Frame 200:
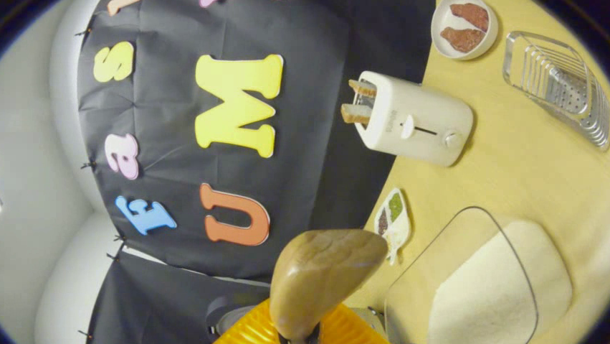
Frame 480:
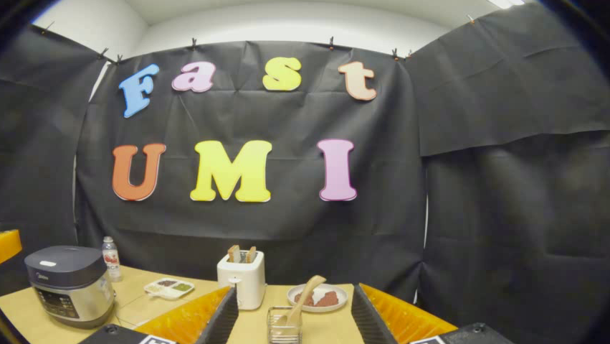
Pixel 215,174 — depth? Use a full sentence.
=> Seen from the camera, pixel 215,174 lies at a depth of 37.6 inches.
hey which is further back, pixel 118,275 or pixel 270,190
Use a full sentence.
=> Of the two, pixel 118,275 and pixel 270,190, the farther is pixel 270,190.
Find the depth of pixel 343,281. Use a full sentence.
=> Pixel 343,281 is at a depth of 36.6 inches.
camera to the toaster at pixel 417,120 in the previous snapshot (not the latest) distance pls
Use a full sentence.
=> Measured from the camera, the toaster at pixel 417,120 in the previous snapshot (not the latest) is 11.9 inches away.
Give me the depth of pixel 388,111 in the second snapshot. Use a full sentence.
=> Pixel 388,111 in the second snapshot sits 42.9 inches from the camera.
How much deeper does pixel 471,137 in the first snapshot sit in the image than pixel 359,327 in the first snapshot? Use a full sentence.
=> The difference in camera distance, pixel 471,137 in the first snapshot minus pixel 359,327 in the first snapshot, is 9.4 inches.
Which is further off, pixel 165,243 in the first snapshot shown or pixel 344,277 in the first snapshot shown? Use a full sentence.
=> Of pixel 165,243 in the first snapshot shown and pixel 344,277 in the first snapshot shown, the one farther from the camera is pixel 165,243 in the first snapshot shown.
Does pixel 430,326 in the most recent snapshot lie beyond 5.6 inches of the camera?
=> No
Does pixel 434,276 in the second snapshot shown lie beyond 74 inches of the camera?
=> No
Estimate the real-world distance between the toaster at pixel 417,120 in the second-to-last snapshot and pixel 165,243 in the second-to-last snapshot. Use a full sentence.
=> Measured point to point, the toaster at pixel 417,120 in the second-to-last snapshot and pixel 165,243 in the second-to-last snapshot are 47.8 inches apart.
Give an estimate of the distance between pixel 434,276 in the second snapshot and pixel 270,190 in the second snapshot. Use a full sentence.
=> In the real scene, pixel 434,276 in the second snapshot and pixel 270,190 in the second snapshot are separated by 34.7 inches, point to point.
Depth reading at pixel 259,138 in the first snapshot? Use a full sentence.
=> From the look of it, pixel 259,138 in the first snapshot is 28.3 inches from the camera.
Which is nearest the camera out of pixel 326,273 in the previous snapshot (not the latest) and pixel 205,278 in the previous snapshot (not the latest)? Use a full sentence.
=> Of pixel 326,273 in the previous snapshot (not the latest) and pixel 205,278 in the previous snapshot (not the latest), the lower depth value goes to pixel 326,273 in the previous snapshot (not the latest).
